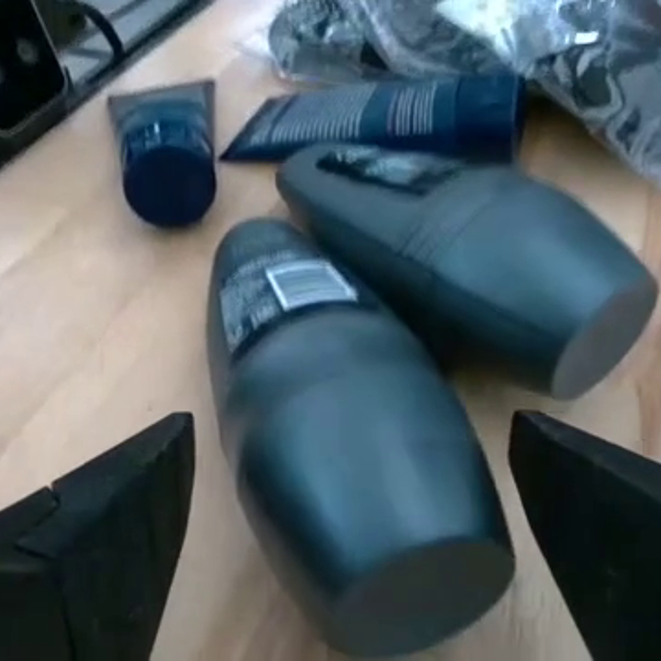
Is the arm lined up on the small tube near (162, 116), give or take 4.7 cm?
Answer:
no
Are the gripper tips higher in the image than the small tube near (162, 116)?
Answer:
no
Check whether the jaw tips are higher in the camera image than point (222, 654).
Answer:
yes
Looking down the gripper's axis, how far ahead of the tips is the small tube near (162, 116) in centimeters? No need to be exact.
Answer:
11 cm
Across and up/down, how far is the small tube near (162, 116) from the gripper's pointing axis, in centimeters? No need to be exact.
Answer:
5 cm left, then 5 cm up
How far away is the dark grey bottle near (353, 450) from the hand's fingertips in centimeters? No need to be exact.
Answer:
2 cm
